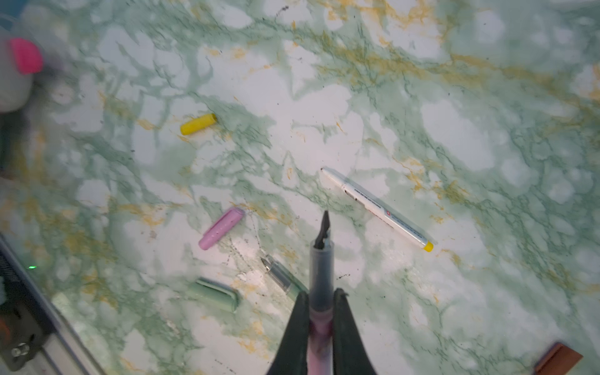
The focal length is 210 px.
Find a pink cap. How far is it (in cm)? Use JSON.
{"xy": [232, 216], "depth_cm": 22.1}
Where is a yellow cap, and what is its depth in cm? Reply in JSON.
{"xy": [194, 125], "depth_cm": 23.6}
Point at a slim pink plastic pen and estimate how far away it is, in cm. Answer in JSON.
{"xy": [322, 246], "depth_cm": 8.5}
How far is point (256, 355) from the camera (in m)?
0.222
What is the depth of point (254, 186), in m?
0.230
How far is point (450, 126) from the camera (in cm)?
20.8
